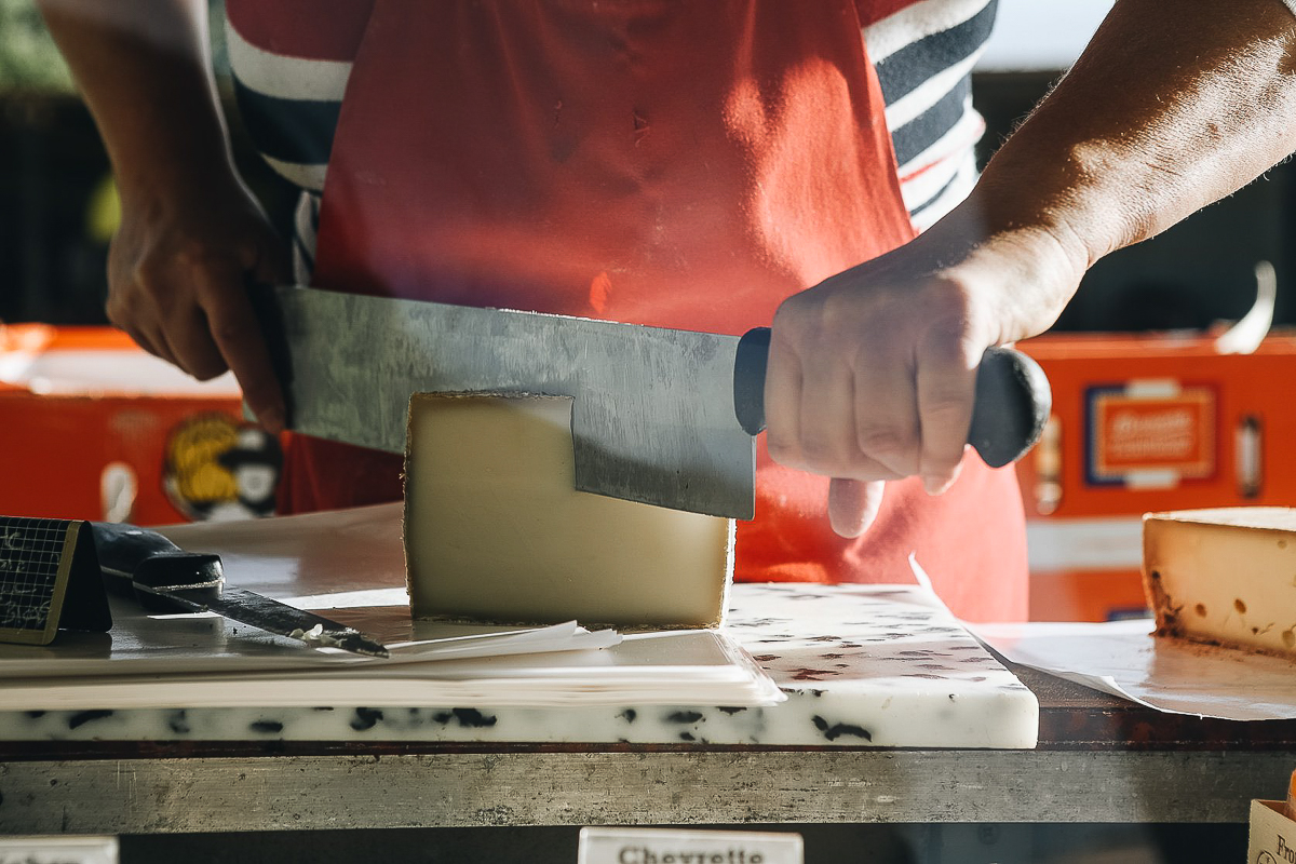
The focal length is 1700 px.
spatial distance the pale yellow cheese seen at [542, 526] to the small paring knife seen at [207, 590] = 15.1 cm
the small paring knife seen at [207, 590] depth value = 75.9 cm
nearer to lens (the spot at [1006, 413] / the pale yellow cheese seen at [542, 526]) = The spot at [1006, 413]
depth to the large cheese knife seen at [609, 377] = 77.2 cm
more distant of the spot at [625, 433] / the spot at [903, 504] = The spot at [903, 504]
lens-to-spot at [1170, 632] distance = 81.6 cm
